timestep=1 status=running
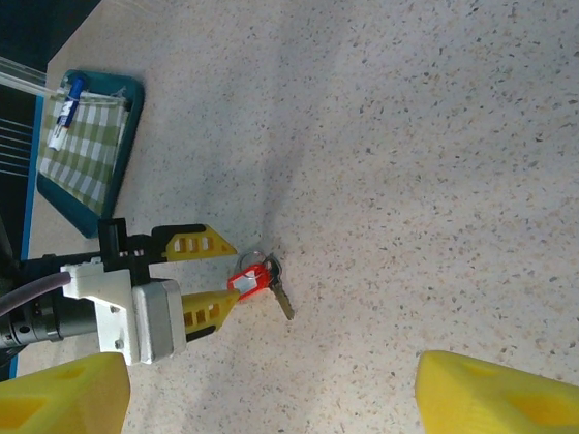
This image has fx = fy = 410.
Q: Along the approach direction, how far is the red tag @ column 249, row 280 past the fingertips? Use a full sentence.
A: Looking down the gripper's axis, the fingertips are behind the red tag @ column 249, row 280 by 20cm.
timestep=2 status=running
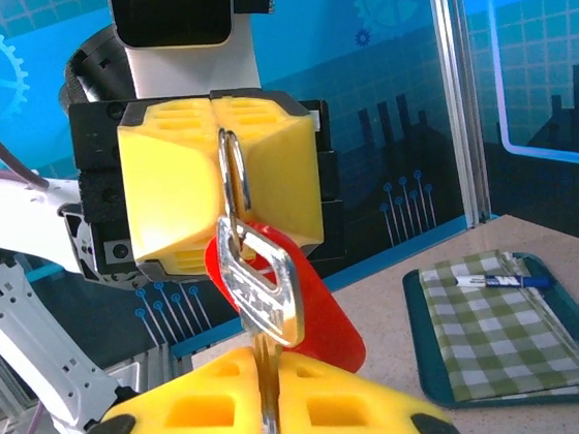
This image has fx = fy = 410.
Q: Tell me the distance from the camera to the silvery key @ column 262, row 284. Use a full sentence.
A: The camera is separated from the silvery key @ column 262, row 284 by 7cm.
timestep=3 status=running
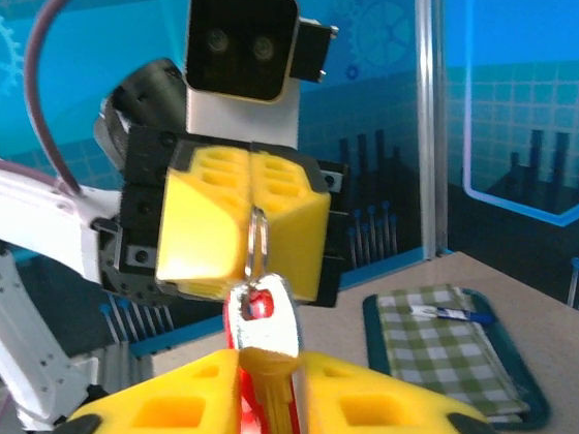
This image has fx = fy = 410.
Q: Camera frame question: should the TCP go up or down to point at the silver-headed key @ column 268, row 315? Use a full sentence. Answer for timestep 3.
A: To face the silver-headed key @ column 268, row 315 head-on, the arm should shift in its camera frame up.
